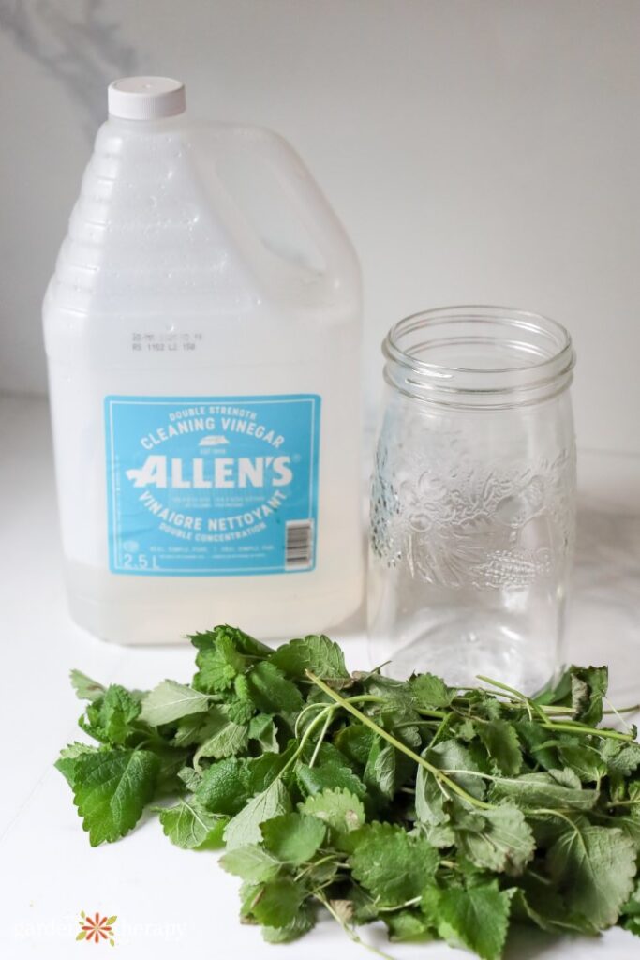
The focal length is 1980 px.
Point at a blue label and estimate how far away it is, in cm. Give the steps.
Position in the image: (212, 484)
Endpoints: (109, 487), (316, 480)
Span in pixels = sqrt((316 - 109)^2 + (487 - 480)^2) = 207 px
Real span ≈ 10.0 cm
Distance = focal length * real span / span in pixels = 1980 * 10.0 / 207 = 95.7 cm
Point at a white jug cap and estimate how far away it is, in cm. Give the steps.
Position in the image: (146, 97)
Endpoints: (108, 97), (185, 97)
Span in pixels = 185 - 108 = 77 px
Real span ≈ 3.5 cm
Distance = focal length * real span / span in pixels = 1980 * 3.5 / 77 = 90.0 cm
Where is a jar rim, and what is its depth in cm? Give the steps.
Position in the image: (483, 338)
Endpoints: (382, 349), (573, 354)
Span in pixels = sqrt((573 - 382)^2 + (354 - 349)^2) = 191 px
Real span ≈ 9.3 cm
Distance = focal length * real span / span in pixels = 1980 * 9.3 / 191 = 96.4 cm
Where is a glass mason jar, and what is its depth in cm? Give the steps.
Position in the image: (472, 496)
Endpoints: (467, 683), (481, 307)
Span in pixels = sqrt((481 - 467)^2 + (683 - 307)^2) = 376 px
Real span ≈ 18.2 cm
Distance = focal length * real span / span in pixels = 1980 * 18.2 / 376 = 95.8 cm
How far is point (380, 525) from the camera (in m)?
0.964
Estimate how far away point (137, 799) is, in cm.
86.3
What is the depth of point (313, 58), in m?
1.057
